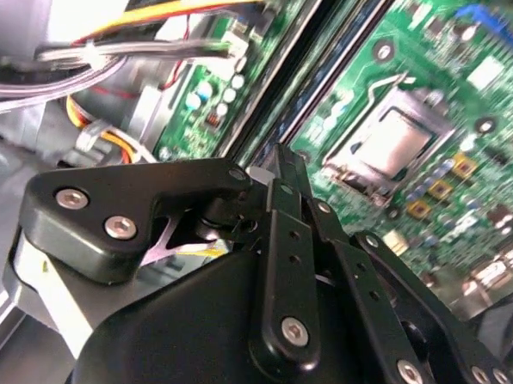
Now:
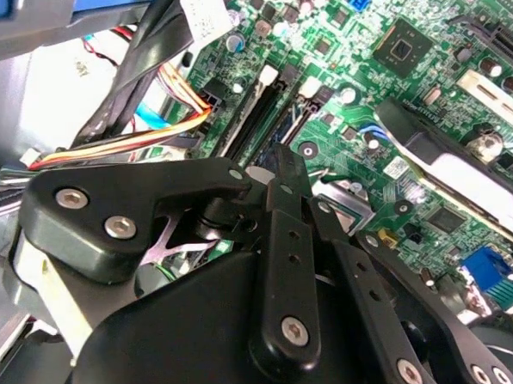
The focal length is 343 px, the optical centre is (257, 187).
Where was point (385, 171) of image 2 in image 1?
[470, 78]
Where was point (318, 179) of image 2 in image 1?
[393, 87]
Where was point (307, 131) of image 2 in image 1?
[385, 27]
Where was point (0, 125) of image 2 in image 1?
[28, 34]
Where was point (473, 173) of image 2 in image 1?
out of view
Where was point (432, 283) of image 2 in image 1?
[510, 218]
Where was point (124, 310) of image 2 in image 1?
on the gripper
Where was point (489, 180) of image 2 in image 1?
out of view
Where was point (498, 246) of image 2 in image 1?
out of view
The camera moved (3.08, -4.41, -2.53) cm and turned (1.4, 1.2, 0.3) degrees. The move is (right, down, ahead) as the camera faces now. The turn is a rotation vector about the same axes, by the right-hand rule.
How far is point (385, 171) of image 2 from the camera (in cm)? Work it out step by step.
Same point in image 1: (470, 78)
Lens distortion: small
With the camera's turn undone = (470, 78) rotated by (-1.4, -1.2, -0.3) degrees = (458, 87)
Shift in y = 87 - 171 = -84 px
Pixels from centre = 87 - 187 = -100 px
Depth = (focal length * move down - pixels from centre * move ahead) / shift = (343 * (-4.41) - (-100) * (-2.53)) / (-84) = (-1512.63 - 253) / (-84) = -1765.63 / (-84) = 21.0 cm
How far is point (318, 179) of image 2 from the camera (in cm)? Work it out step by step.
Same point in image 1: (393, 87)
Lens distortion: small
With the camera's turn undone = (393, 87) rotated by (-1.4, -1.2, -0.3) degrees = (383, 96)
Shift in y = 96 - 179 = -83 px
Pixels from centre = 96 - 187 = -91 px
Depth = (focal length * move down - pixels from centre * move ahead) / shift = (343 * (-4.41) - (-91) * (-2.53)) / (-83) = (-1512.63 - 230.23) / (-83) = -1742.86 / (-83) = 21.0 cm
